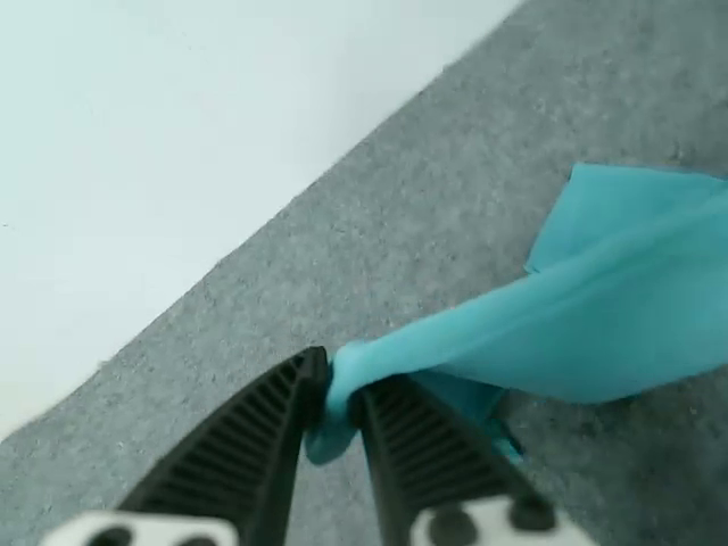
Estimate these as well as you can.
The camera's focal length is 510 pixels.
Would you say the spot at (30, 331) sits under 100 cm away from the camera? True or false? True.
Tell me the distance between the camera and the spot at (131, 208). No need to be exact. 51 cm.
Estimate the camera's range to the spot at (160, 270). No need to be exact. 57 cm.
